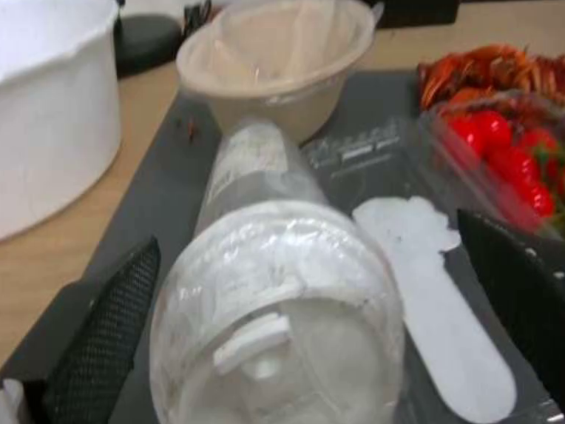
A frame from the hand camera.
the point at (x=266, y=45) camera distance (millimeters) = 352
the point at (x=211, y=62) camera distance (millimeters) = 298
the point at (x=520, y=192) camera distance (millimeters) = 220
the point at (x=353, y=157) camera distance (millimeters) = 283
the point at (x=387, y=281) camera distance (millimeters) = 105
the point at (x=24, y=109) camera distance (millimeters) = 213
